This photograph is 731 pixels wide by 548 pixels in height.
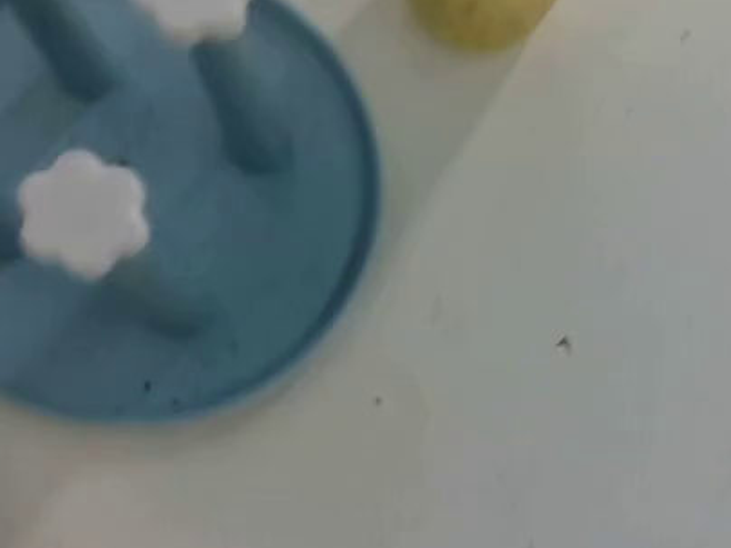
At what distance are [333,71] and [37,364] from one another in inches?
6.45

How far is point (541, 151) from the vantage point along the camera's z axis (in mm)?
448

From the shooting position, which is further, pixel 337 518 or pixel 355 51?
pixel 355 51

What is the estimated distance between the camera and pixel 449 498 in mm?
412

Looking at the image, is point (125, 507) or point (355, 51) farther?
point (355, 51)

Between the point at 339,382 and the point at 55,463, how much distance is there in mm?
110

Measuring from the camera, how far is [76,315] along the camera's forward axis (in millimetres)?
431

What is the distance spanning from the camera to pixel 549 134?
0.450 meters

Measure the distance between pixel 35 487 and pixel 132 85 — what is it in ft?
0.535

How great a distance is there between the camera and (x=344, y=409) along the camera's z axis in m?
0.422

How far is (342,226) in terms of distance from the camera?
438mm

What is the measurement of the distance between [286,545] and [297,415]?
0.162ft

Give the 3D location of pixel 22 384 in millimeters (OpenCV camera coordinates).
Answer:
(-129, 42, 422)

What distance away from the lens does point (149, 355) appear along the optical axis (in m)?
0.426

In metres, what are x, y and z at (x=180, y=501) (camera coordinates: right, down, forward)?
(-0.070, 0.086, 0.414)

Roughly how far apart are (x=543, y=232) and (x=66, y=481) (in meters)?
0.208

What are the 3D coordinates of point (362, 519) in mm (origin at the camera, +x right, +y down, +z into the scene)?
(-1, 93, 410)

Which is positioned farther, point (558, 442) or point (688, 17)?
point (688, 17)

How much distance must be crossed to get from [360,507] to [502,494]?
5.4 centimetres

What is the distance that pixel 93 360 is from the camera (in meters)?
0.426

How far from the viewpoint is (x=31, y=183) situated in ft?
0.976
